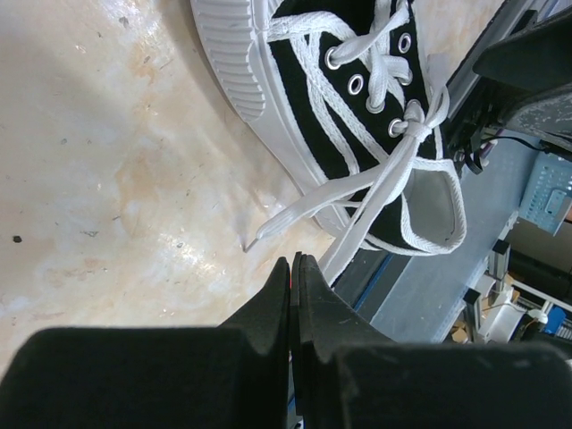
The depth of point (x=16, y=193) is 5.4 inches.
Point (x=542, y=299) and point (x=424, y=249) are 146.3 inches apart.
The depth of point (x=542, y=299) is 126.4 inches.
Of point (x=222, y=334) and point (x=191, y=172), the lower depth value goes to point (x=222, y=334).
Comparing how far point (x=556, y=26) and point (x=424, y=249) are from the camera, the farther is point (x=424, y=249).
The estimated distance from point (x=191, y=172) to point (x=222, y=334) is 6.4 inches.
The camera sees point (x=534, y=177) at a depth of 29.5 inches.
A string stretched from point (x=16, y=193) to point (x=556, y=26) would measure 9.4 inches.
